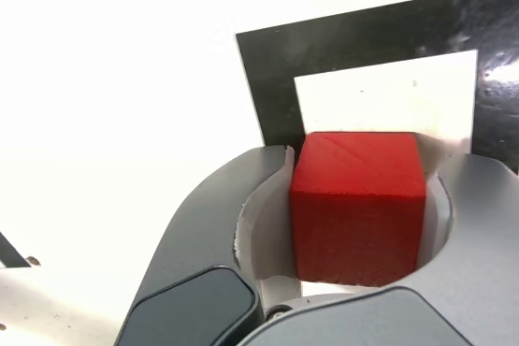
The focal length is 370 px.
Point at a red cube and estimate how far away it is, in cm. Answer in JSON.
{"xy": [356, 193], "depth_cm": 10.5}
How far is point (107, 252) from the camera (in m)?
0.207
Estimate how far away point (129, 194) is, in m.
0.178
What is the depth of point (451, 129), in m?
0.135
